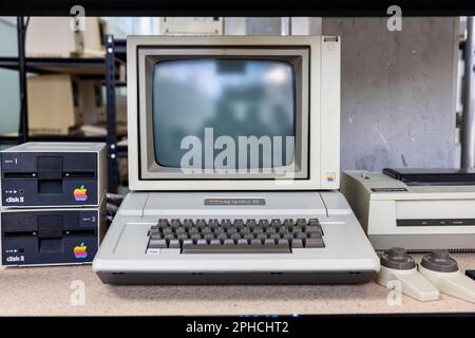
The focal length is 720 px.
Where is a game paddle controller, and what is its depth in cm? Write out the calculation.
Location: (405, 275)
Edge pixels: (381, 256), (437, 299)
Apparent span = √((437 − 381)² + (299 − 256)²) = 71 px
Actual span ≈ 9.9 cm
Depth = focal length × actual span ÷ apparent span = 720 × 9.9 ÷ 71 = 100.4 cm
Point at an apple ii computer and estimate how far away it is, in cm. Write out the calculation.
Location: (234, 165)
Edge pixels: (228, 36), (241, 281)
Apparent span = √((241 − 228)² + (281 − 36)²) = 245 px
Actual span ≈ 39.7 cm
Depth = focal length × actual span ÷ apparent span = 720 × 39.7 ÷ 245 = 116.7 cm
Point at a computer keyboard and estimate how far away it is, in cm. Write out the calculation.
Location: (235, 236)
Edge pixels: (149, 238), (322, 233)
Apparent span = √((322 − 149)² + (238 − 233)²) = 173 px
Actual span ≈ 24.4 cm
Depth = focal length × actual span ÷ apparent span = 720 × 24.4 ÷ 173 = 101.5 cm
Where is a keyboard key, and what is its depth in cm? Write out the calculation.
Location: (236, 248)
Edge pixels: (182, 249), (289, 248)
Apparent span = √((289 − 182)² + (249 − 248)²) = 107 px
Actual span ≈ 14.9 cm
Depth = focal length × actual span ÷ apparent span = 720 × 14.9 ÷ 107 = 100.3 cm
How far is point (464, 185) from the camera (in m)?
1.145
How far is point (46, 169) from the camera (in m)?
1.090
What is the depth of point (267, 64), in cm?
117.2
